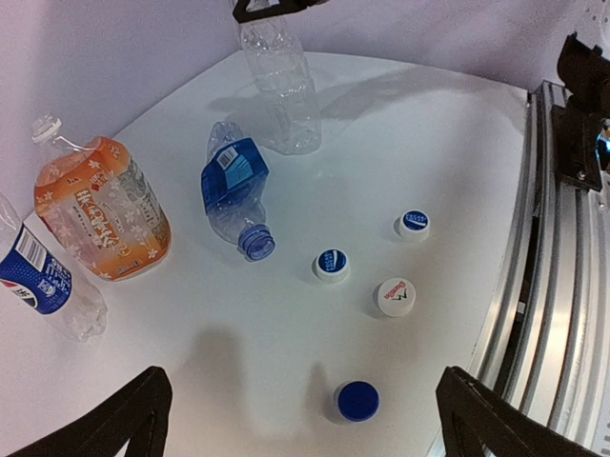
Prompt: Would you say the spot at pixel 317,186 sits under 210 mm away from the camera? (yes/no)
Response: No

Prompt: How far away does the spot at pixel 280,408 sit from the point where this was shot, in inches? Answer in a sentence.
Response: The spot at pixel 280,408 has a depth from the camera of 9 in.

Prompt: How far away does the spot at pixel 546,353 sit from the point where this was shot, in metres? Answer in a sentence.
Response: In this image, the depth of the spot at pixel 546,353 is roughly 0.20 m.

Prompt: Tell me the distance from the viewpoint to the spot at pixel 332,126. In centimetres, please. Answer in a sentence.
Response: The spot at pixel 332,126 has a depth from the camera of 45 cm.

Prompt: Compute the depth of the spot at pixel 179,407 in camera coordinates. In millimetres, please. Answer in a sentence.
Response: Along the camera's viewing axis, the spot at pixel 179,407 is 228 mm out.

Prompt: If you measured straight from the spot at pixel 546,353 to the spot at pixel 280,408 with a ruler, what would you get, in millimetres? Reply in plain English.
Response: Straight-line distance, the spot at pixel 546,353 to the spot at pixel 280,408: 222 mm.

